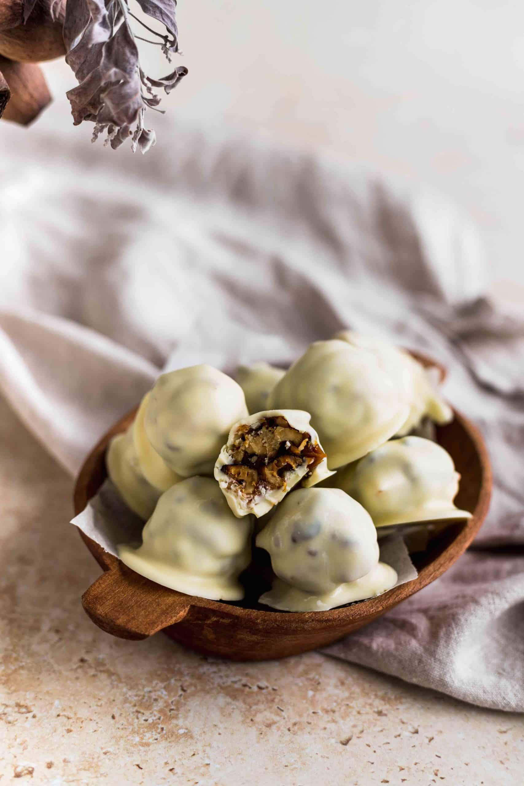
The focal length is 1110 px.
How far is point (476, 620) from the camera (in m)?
0.405
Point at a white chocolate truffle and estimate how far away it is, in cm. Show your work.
Location: (343, 398)
Opposite edges: (296, 361), (390, 436)
Apparent size = sqrt((390 - 296)**2 + (436 - 361)**2) = 120 px
Real size ~ 4.1 cm
Depth = focal length * real size / apparent size = 1110 * 4.1 / 120 = 37.9 cm
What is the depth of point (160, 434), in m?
0.367
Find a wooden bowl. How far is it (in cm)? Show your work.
Location: (257, 620)
Opposite edges: (90, 617), (483, 519)
Apparent size = sqrt((483 - 90)**2 + (617 - 519)**2) = 405 px
Real size ~ 13.2 cm
Depth = focal length * real size / apparent size = 1110 * 13.2 / 405 = 36.2 cm
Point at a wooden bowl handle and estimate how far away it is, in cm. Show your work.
Location: (132, 604)
Opposite edges: (82, 597), (187, 612)
Apparent size = sqrt((187 - 82)**2 + (612 - 597)**2) = 106 px
Real size ~ 3.3 cm
Depth = focal length * real size / apparent size = 1110 * 3.3 / 106 = 34.6 cm
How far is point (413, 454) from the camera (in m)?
0.387
